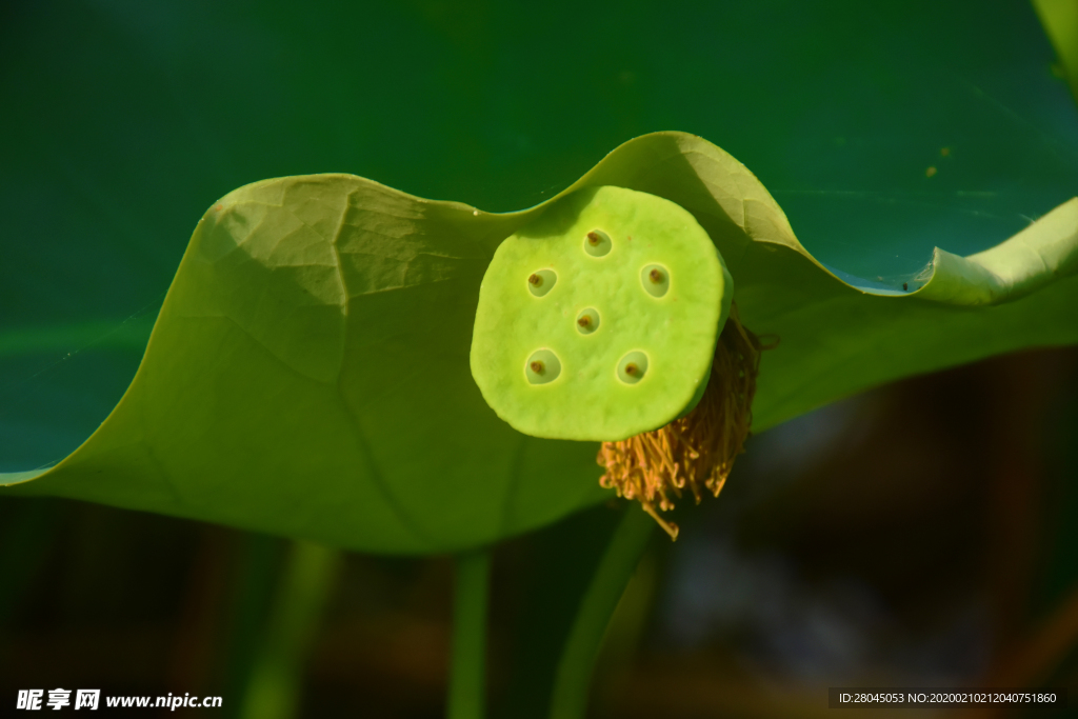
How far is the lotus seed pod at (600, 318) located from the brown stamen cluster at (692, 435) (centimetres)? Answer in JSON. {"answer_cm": 3.7}
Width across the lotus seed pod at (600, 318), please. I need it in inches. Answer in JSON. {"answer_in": 1.5}
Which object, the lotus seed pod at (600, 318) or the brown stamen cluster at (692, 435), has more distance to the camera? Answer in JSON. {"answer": "brown stamen cluster"}
